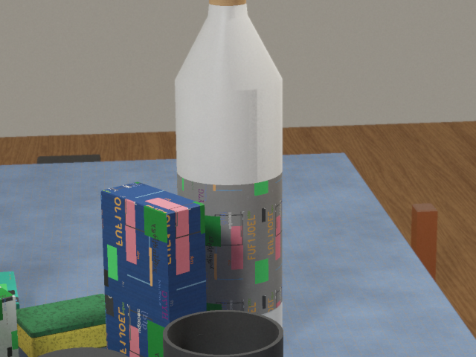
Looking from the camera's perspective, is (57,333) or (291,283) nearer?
(57,333)

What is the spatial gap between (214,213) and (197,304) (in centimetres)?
9.0

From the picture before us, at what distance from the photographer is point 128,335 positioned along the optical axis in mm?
1053

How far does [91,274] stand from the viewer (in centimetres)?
132.6

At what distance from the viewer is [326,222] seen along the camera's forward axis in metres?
1.478

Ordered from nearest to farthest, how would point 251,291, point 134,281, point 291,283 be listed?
point 134,281 < point 251,291 < point 291,283

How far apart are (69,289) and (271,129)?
1.041ft

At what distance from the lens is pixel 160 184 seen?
1.629m

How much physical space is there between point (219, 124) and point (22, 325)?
247mm

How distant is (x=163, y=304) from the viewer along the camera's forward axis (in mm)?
1009

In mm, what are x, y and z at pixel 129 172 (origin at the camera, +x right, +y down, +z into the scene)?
(-137, -8, 1685)

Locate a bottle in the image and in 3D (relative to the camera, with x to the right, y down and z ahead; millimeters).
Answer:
(233, 159), at (-3, -15, 1066)

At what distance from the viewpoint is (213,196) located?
3.532 ft

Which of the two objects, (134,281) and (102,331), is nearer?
(134,281)

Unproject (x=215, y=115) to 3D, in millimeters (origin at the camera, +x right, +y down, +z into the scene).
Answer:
(-18, -50, 1057)

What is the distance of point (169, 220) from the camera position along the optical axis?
0.987m

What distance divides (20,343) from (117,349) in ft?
0.382

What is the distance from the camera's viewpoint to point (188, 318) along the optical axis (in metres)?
0.945
